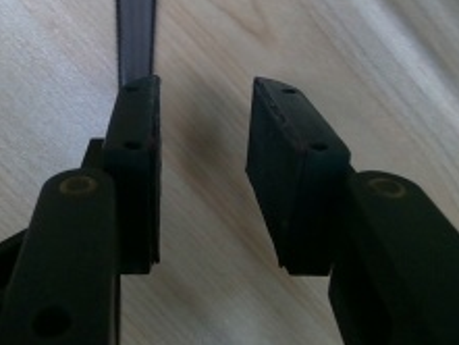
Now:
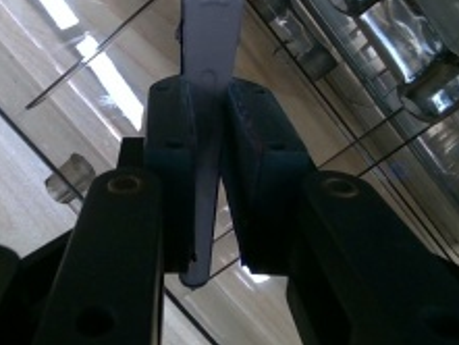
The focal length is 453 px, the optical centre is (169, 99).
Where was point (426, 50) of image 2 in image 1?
moved
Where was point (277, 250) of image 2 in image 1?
on the gripper
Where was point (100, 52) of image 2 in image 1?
out of view
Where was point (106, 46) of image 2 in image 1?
out of view
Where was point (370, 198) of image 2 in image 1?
on the gripper
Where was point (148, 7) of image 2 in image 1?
out of view
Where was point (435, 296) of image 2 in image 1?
on the gripper
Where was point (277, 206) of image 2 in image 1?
on the gripper
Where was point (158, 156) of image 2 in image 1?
on the gripper
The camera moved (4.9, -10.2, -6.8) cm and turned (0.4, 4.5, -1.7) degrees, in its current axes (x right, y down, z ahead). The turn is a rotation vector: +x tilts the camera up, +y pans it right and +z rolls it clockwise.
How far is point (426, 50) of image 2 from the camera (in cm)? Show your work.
Same point in image 1: it moved, so can't triangulate
Depth by eye: about 8.2 cm
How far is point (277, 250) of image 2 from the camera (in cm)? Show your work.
Same point in image 1: it moves with the camera, so can't triangulate
Depth by eye: about 7.9 cm
